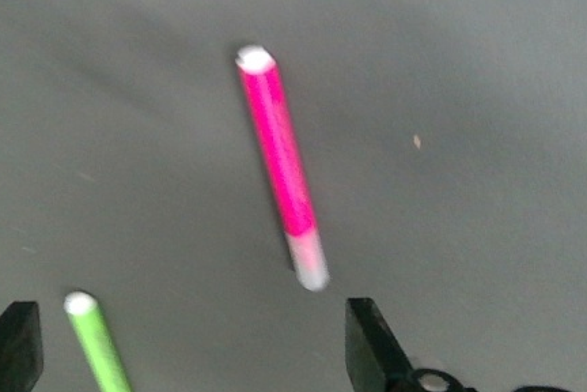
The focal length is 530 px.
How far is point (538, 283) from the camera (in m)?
0.272
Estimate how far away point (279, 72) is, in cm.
24.0
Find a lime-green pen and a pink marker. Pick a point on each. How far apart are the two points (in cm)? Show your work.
Lime-green pen: at (105, 368), depth: about 33.1 cm
Pink marker: at (280, 162), depth: about 24.7 cm
Gap across the image: about 16.9 cm
Depth gap = 33.1 - 24.7 = 8.4 cm
Total distance = sqrt(gap across the image^2 + depth gap^2) = sqrt(16.9^2 + 8.4^2) = 18.9 cm
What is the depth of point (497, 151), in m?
0.243
